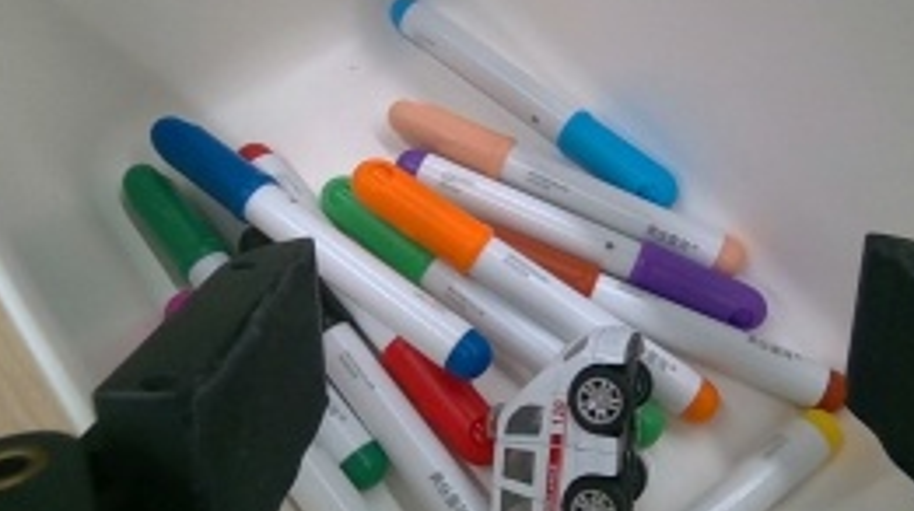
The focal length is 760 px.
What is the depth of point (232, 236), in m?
0.255
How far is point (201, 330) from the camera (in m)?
0.073
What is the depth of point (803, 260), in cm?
24.4
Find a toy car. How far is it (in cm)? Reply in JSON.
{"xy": [569, 467], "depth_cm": 19.2}
